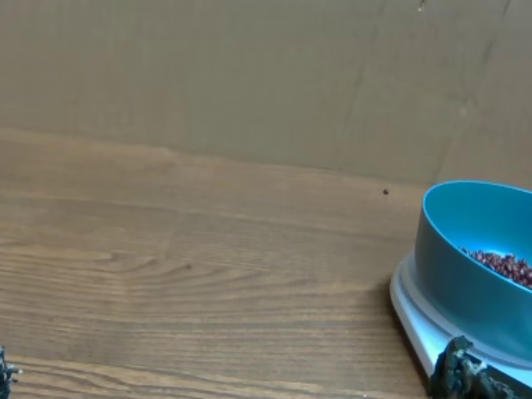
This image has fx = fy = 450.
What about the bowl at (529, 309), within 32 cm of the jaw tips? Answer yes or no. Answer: Yes
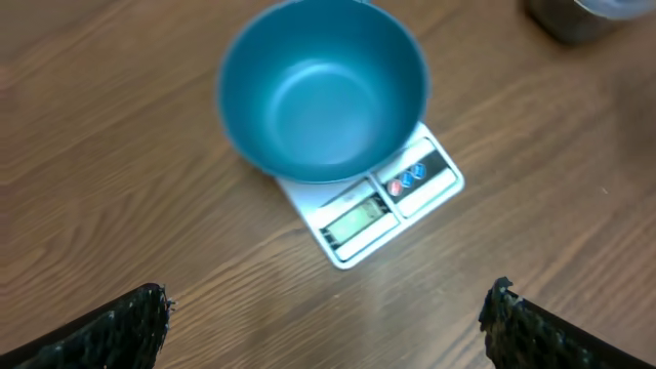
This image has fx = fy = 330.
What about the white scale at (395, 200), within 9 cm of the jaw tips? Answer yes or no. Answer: No
